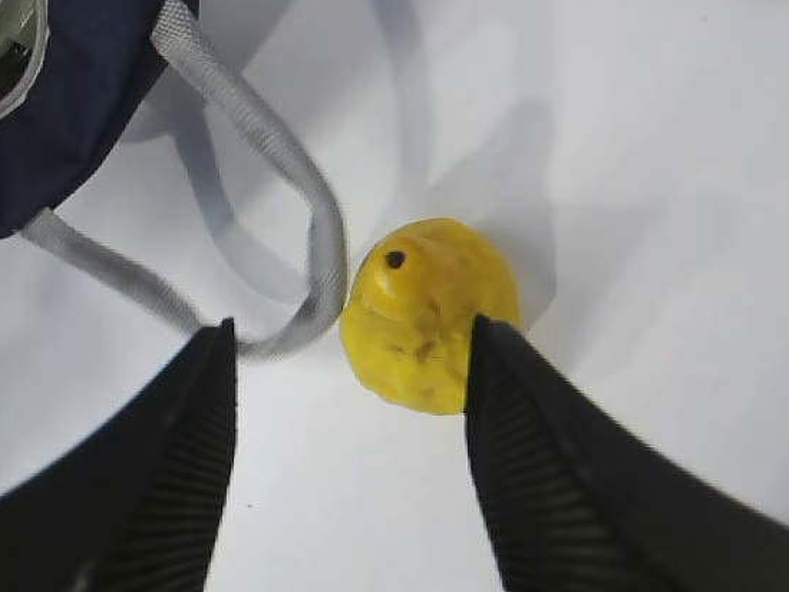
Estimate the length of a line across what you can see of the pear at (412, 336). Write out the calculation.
Real size ≈ 7.3 cm
Opposite edges: (374, 391), (483, 237)
Apparent size = √((483 - 374)² + (391 - 237)²) = 189 px
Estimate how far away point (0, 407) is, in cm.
40.0
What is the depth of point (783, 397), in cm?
25.7
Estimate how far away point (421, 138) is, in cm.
32.9
